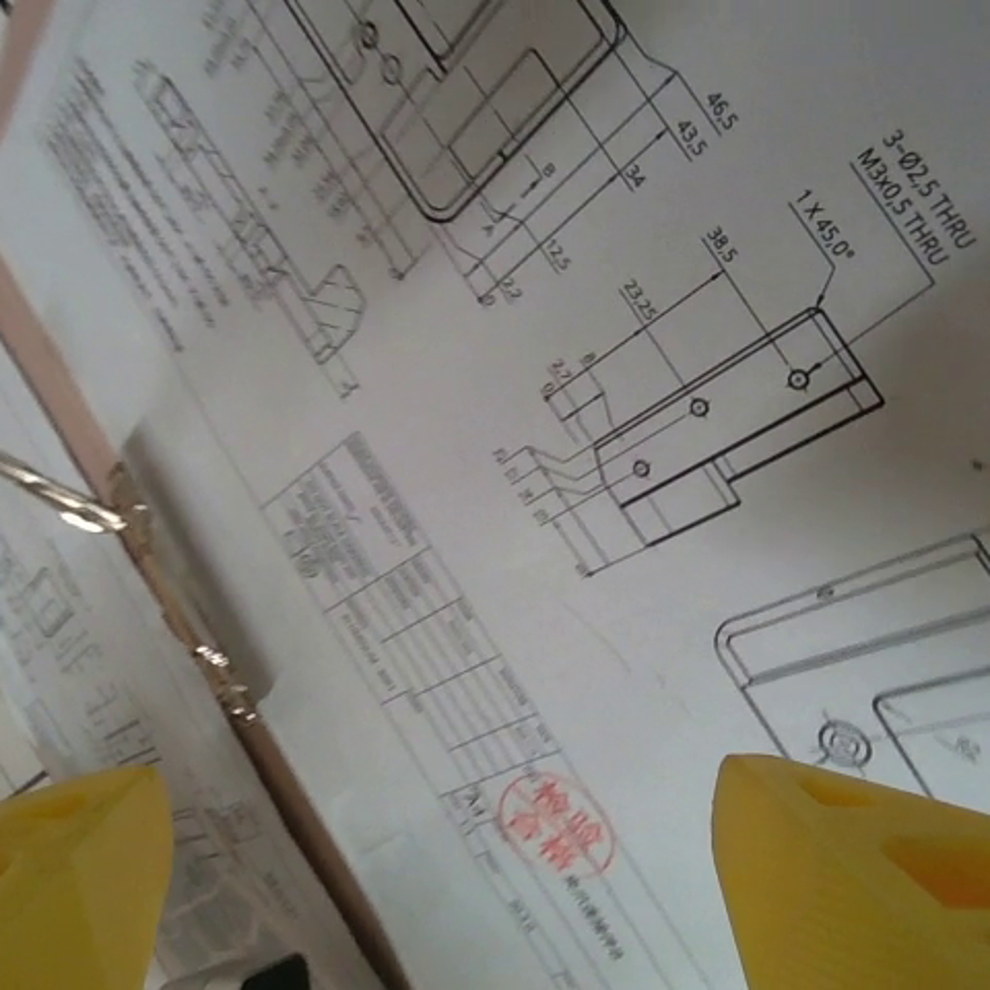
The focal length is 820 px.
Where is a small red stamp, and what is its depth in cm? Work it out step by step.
Position in the image: (551, 819)
Edges: (513, 782), (602, 871)
Apparent span = sqrt((602 - 513)^2 + (871 - 782)^2) = 126 px
True span: about 2.5 cm
Depth = focal length * true span / apparent span = 820 * 2.5 / 126 = 16.3 cm
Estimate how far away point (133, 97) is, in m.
0.17
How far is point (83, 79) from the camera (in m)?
0.18
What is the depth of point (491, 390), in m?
0.14
